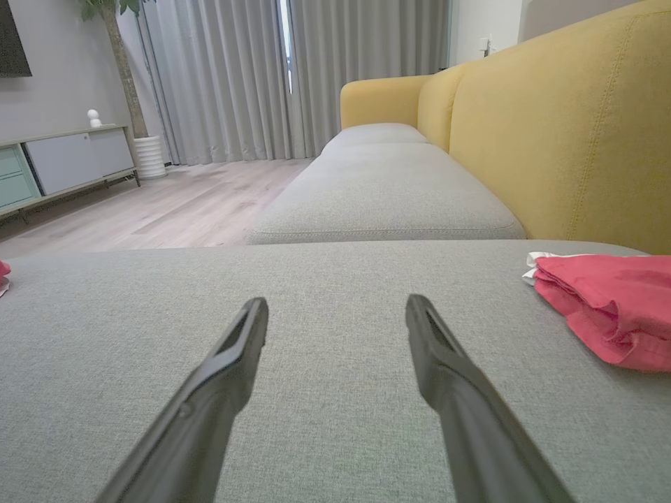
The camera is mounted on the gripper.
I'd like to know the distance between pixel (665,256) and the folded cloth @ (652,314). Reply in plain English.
My estimate is 139 millimetres.
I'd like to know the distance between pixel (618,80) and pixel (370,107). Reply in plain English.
My estimate is 2408 millimetres.
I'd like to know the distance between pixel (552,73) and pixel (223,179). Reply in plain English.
My estimate is 2724 millimetres.
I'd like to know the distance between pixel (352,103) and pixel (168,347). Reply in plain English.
My estimate is 2791 millimetres.
